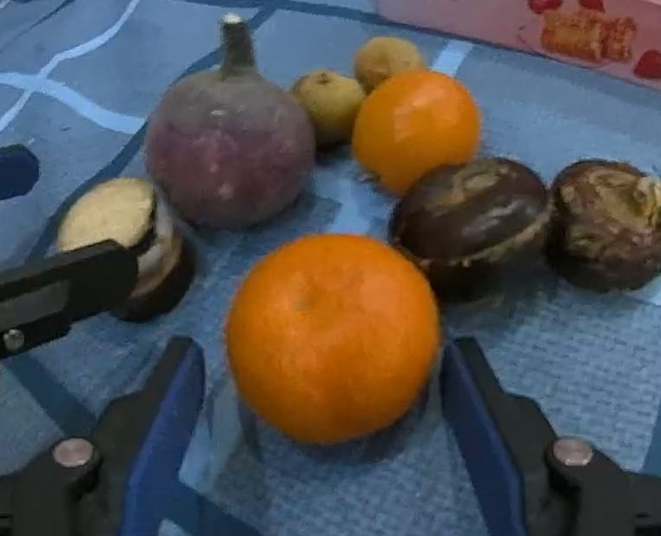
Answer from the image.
As the crow flies, the spot at 657,146 to the large purple fruit located at 229,152 is 14.3 cm.
Of the open pink tin located at 585,4 and the spot at 116,388, the lower depth value goes to the spot at 116,388.
The camera's distance to the large purple fruit located at 229,152 comes out to 13.6 cm.
